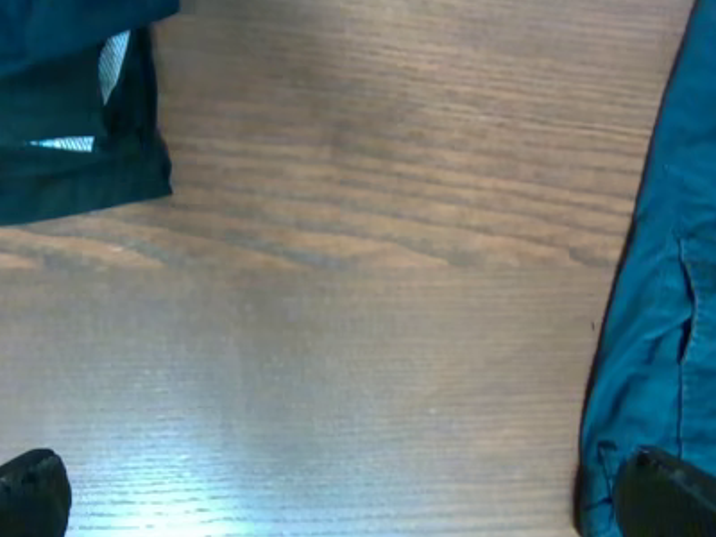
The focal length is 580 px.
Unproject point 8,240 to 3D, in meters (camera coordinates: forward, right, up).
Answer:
(0.289, -0.177, 0.014)

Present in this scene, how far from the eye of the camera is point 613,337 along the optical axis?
36.6cm

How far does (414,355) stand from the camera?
33.4cm

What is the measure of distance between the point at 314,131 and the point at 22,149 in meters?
0.149

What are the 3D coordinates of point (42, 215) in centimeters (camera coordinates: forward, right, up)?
(28.8, -15.9, 2.7)

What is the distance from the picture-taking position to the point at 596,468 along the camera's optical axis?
0.354 meters

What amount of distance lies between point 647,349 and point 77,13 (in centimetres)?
36.7

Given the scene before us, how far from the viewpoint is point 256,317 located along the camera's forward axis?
12.40 inches

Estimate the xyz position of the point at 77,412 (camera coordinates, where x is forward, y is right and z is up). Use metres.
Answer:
(0.289, -0.142, -0.073)

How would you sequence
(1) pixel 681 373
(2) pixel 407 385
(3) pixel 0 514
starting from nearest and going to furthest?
(3) pixel 0 514 → (2) pixel 407 385 → (1) pixel 681 373

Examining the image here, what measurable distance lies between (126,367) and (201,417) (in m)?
0.047

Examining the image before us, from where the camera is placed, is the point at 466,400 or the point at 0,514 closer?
the point at 0,514

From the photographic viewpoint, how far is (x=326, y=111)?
33.6 centimetres

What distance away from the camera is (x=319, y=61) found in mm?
338

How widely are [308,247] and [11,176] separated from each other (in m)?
0.152

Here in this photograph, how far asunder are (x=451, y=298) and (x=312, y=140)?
122 millimetres

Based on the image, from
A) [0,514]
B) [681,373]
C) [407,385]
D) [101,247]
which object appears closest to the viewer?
[0,514]

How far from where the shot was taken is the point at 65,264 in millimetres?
294

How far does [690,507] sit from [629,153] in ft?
1.149

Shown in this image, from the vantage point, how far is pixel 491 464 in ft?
1.113

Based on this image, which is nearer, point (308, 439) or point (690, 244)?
point (308, 439)

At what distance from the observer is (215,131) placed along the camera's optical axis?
1.048 ft

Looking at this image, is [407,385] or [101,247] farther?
[407,385]
